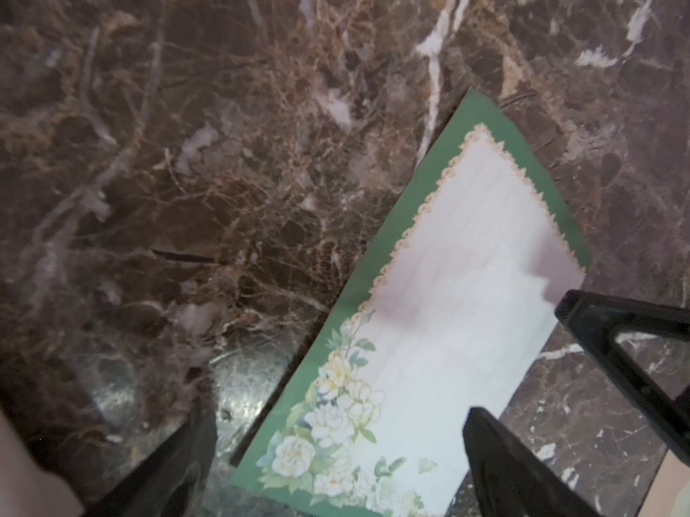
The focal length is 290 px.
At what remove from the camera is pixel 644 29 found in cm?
14.8

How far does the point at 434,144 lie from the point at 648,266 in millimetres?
185

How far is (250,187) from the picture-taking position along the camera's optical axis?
0.305ft

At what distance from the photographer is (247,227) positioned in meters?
0.095

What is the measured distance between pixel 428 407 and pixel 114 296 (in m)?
0.133

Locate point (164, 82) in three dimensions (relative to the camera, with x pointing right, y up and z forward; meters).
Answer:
(-0.050, 0.046, 0.079)

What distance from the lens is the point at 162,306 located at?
90 millimetres

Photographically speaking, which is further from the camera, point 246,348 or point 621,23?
point 621,23

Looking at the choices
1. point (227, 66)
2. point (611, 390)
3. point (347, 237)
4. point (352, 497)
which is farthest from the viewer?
point (611, 390)

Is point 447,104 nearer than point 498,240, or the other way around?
point 447,104

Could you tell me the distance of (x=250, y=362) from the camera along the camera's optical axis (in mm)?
104

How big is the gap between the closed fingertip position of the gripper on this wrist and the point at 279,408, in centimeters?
2.8

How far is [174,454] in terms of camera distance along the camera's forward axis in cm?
7.1

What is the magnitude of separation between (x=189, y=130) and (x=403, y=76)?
0.075 m

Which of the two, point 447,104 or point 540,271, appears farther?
point 540,271

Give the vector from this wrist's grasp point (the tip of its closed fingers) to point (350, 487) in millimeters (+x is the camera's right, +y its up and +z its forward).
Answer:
(5, -44, 34)

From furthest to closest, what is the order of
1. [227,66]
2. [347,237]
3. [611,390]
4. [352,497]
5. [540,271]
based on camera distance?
[611,390] → [540,271] → [352,497] → [347,237] → [227,66]

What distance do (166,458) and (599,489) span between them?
1.018ft

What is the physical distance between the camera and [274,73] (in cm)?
8.9

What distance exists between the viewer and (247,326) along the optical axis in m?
0.101

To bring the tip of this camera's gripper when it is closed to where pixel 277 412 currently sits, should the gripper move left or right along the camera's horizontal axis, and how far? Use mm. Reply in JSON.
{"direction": "left", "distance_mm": 23}

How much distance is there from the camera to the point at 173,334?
0.093m

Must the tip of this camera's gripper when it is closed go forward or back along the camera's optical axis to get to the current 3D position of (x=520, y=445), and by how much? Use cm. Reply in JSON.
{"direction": "back", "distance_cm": 1.9}

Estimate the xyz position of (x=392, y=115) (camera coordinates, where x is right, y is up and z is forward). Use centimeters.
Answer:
(1.7, 4.9, 10.6)

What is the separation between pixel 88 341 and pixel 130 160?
0.169 ft

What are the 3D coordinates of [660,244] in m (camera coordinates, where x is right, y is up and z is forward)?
(0.204, 0.009, 0.192)

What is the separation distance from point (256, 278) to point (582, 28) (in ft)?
0.575
